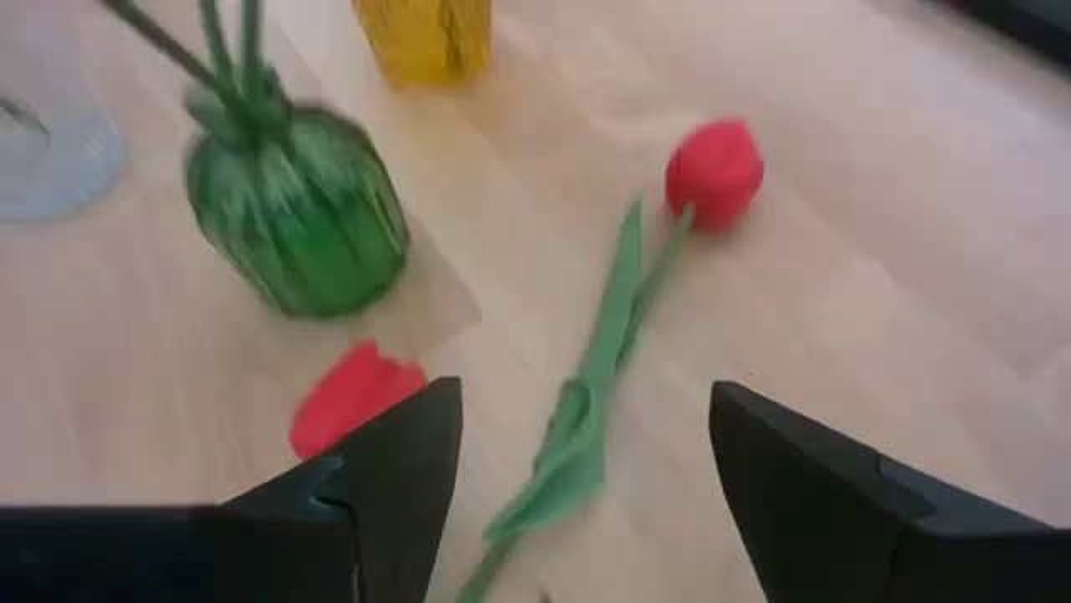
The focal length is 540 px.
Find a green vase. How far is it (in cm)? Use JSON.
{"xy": [302, 200], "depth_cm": 16.0}
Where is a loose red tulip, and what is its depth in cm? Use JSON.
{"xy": [713, 171], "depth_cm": 19.6}
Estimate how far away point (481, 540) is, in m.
0.162
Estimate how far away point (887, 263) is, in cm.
20.6
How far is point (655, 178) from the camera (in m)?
0.230
